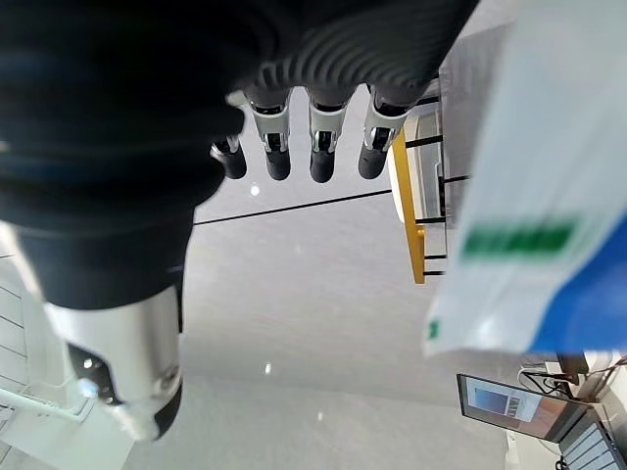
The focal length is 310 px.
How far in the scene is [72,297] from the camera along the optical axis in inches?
2.95

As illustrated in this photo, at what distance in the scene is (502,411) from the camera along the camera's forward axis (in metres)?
0.835

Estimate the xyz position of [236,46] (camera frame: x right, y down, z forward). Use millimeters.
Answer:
(-14, -47, 72)

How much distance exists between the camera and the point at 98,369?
0.288 feet

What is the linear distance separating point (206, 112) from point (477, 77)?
0.430 meters

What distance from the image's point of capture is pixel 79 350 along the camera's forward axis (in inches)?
3.34

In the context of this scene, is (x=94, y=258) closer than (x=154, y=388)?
Yes

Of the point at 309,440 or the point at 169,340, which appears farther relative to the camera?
the point at 309,440

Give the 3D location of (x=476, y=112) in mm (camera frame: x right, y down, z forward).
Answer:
(234, -181, 407)

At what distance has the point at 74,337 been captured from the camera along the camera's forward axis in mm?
83

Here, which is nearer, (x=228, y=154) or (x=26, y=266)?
(x=26, y=266)

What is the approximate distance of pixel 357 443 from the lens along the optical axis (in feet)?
4.150

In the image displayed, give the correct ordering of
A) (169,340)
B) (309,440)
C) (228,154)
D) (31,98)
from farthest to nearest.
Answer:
(309,440) > (228,154) > (169,340) > (31,98)

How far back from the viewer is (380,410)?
1.313 m

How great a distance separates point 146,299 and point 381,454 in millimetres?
1424

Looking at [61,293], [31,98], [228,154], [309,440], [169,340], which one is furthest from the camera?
[309,440]

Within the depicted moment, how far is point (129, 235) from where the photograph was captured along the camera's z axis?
0.229ft

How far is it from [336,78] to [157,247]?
60 millimetres

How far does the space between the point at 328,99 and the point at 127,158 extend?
0.297 ft

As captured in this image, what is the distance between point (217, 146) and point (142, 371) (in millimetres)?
116

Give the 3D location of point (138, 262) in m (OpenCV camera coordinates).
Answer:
(-0.039, 0.003, 0.075)

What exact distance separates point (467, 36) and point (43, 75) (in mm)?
437

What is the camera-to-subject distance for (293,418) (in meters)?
1.412
